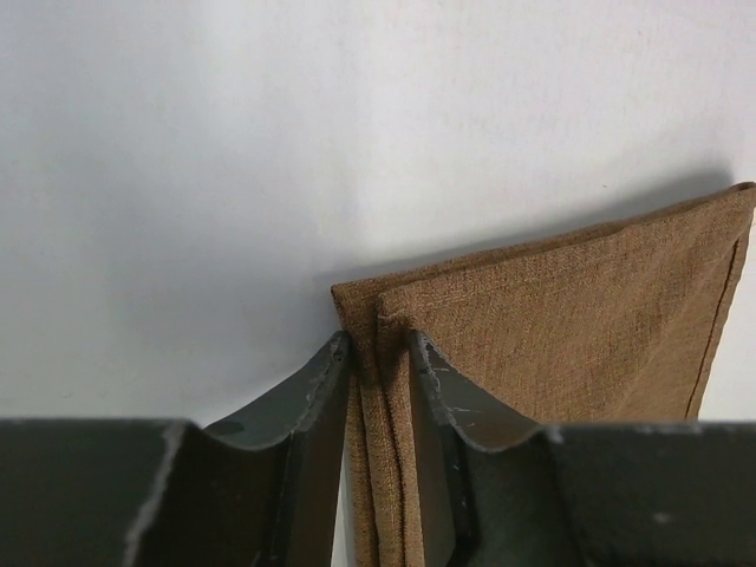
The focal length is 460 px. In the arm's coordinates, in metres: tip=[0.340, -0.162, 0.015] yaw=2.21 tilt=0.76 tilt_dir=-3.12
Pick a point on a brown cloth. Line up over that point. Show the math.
Brown cloth: pixel (592, 324)
Where the gripper would land: (374, 337)
Offset right in the picture: about 0.101 m
Offset up in the picture: about -0.014 m (as if seen from straight overhead; perspective puts the point's pixel above the landing spot)
Picture right, in the arm's axes = (cos(yaw), sin(yaw)) = (cos(2.21), sin(2.21)) = (-0.597, 0.803)
Picture up, in the arm's axes = (-sin(yaw), cos(yaw)) = (-0.803, -0.597)
Move = offset right * picture right + offset up * picture up = 0.101 * (-0.597, 0.803) + (-0.014) * (-0.803, -0.597) = (-0.049, 0.089) m
Target = tip + move = (0.340, -0.162) + (-0.049, 0.089) = (0.291, -0.073) m
Length of the move = sqrt((-0.049)^2 + 0.089^2) = 0.102 m
Lined up already (within 0.02 m)? 0.102 >= 0.02, so no
